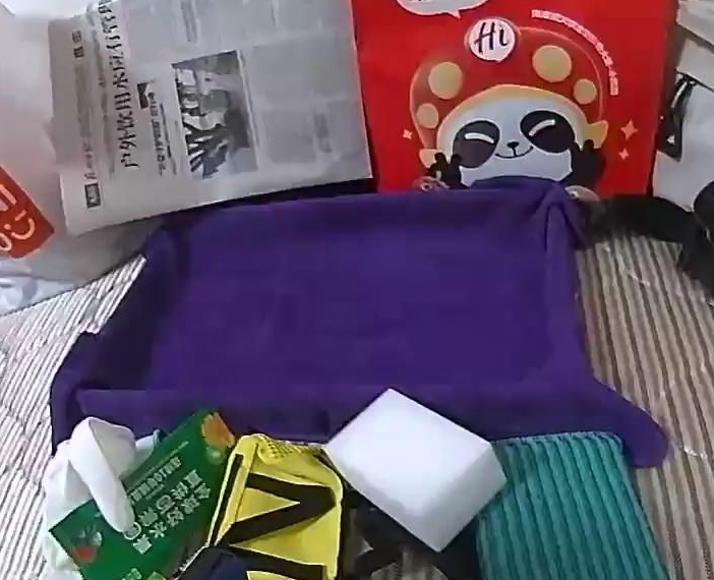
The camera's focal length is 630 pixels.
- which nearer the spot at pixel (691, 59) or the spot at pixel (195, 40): the spot at pixel (691, 59)
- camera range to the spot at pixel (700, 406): 0.326 m
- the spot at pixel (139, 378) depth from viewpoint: 0.440 m
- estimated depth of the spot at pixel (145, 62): 0.479 m
